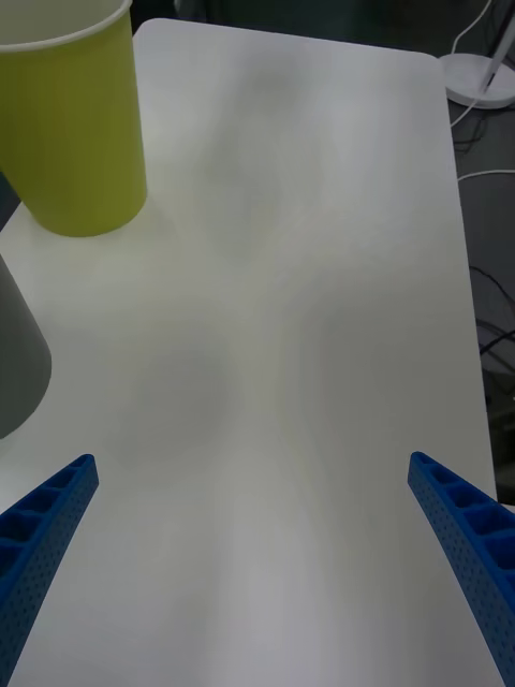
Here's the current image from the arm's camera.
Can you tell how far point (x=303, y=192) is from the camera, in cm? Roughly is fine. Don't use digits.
Sixty centimetres.

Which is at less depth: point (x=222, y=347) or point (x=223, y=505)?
Point (x=223, y=505).

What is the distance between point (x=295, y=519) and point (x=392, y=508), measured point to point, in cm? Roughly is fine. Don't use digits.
Nine centimetres.

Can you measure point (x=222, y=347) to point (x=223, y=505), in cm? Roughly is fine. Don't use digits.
Sixteen centimetres.

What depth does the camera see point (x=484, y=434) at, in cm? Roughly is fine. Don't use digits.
Forty-two centimetres.

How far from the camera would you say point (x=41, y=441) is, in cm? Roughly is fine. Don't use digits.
Forty centimetres.

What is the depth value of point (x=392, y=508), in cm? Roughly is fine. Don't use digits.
Thirty-eight centimetres.

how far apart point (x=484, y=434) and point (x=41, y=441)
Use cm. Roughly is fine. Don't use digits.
Forty-three centimetres.

